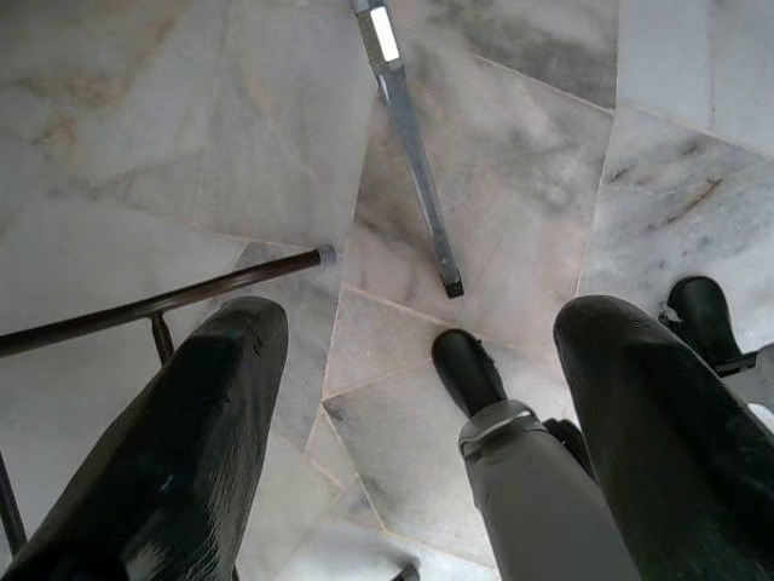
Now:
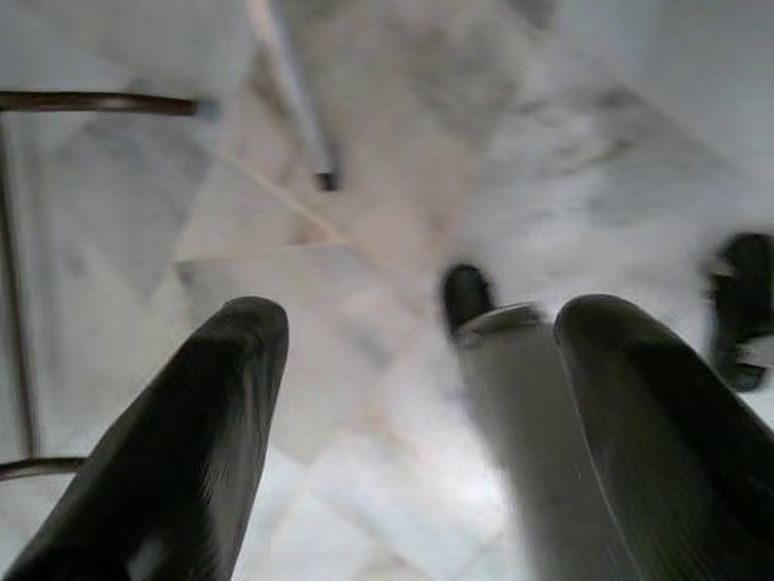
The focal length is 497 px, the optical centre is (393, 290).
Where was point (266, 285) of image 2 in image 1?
[418, 399]
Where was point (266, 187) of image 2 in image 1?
[397, 308]
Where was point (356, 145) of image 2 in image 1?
[471, 249]
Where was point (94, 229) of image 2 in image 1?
hidden
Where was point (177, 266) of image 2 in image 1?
[326, 404]
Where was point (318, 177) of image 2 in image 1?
[443, 286]
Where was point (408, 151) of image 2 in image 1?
[520, 242]
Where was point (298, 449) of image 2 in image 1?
[487, 552]
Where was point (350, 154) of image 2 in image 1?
[467, 258]
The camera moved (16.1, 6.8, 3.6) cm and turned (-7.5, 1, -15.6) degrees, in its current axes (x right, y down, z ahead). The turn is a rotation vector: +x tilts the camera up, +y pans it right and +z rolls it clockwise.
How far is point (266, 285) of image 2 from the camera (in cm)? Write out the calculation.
Same point in image 1: (418, 399)
Lens distortion: small
With the camera's turn undone = (418, 399) rotated by (7.5, -1, 15.6) degrees = (388, 335)
Disparity in x = 388 - 266 = 122 px
Pixels from centre = 388 - 393 = -5 px
Depth = (focal length * move right - pixels from centre * move ahead) / disparity = (497 * 16.1 - (-5) * 3.6) / 122 = (8001.7 - (-18)) / 122 = 8019.7 / 122 = 65.7 cm
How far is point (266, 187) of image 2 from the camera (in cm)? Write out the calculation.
Same point in image 1: (397, 308)
Lens distortion: small
With the camera's turn undone = (397, 308) rotated by (7.5, -1, 15.6) degrees = (392, 243)
Disparity in x = 392 - 266 = 126 px
Pixels from centre = 392 - 393 = -1 px
Depth = (focal length * move right - pixels from centre * move ahead) / disparity = (497 * 16.1 - (-1) * 3.6) / 126 = (8001.7 - (-3.6)) / 126 = 8005.3 / 126 = 63.5 cm
